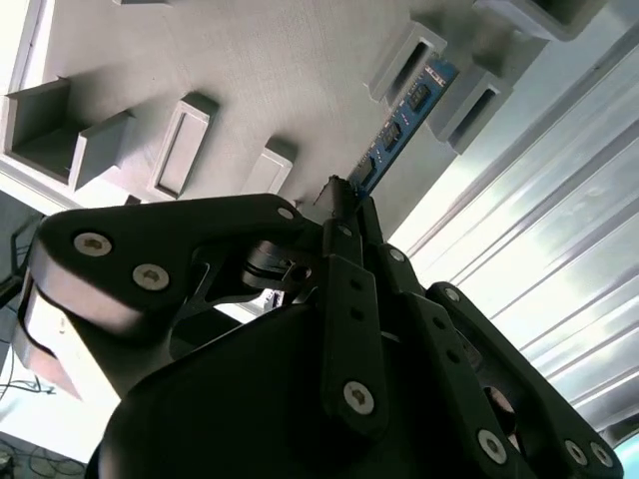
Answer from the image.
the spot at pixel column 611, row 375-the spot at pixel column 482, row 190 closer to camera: the spot at pixel column 482, row 190
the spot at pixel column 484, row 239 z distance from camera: 24.0 cm
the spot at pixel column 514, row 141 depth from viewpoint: 20.7 cm
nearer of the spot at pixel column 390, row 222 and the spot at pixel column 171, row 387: the spot at pixel column 171, row 387
